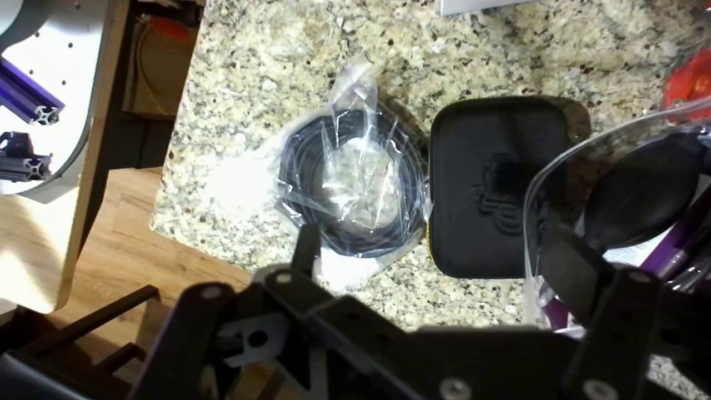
In terms of distance to the camera, between point (x=595, y=138) and point (x=196, y=79) the larger belongs to point (x=196, y=79).
The 3D distance between point (x=595, y=138) and point (x=483, y=331) comes to 288mm.
Ranking point (x=288, y=245) and point (x=483, y=331) by depth, the farther comes out as point (x=288, y=245).
The distance between the lens and point (x=156, y=221) is 407mm.
A straight line from point (x=156, y=221) to point (x=625, y=363) would be 416mm long.
Point (x=338, y=348) lies at roughly 87mm from the camera.
The camera is separated from point (x=625, y=363) by 75mm.
